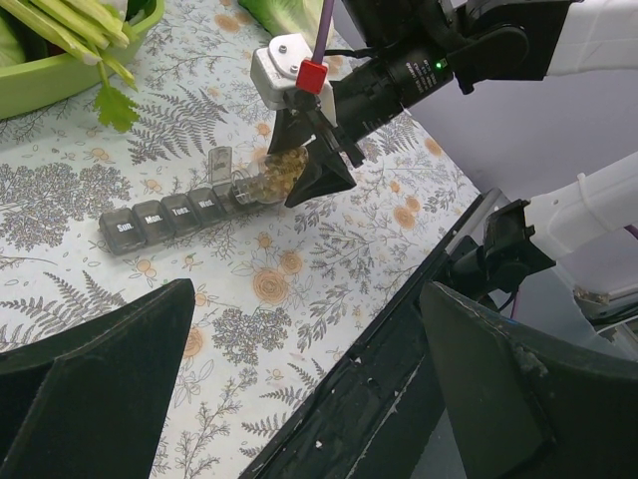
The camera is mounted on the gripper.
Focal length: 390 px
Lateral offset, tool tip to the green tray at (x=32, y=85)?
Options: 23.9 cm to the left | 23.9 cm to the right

23.9 cm to the left

